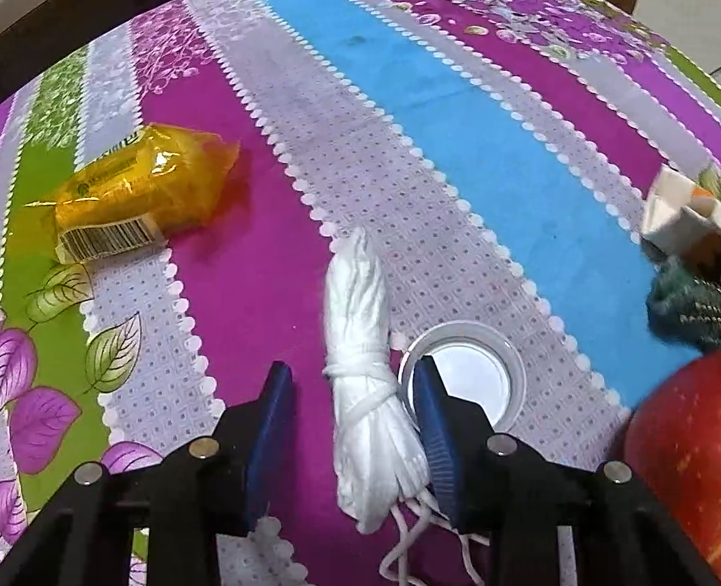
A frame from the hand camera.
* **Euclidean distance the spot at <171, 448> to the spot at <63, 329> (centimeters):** 7.8
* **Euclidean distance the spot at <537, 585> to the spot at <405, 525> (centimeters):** 7.3
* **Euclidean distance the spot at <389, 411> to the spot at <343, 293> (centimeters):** 4.5
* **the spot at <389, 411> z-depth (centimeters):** 10.3
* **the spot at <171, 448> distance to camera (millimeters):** 119
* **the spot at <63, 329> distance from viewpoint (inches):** 5.5
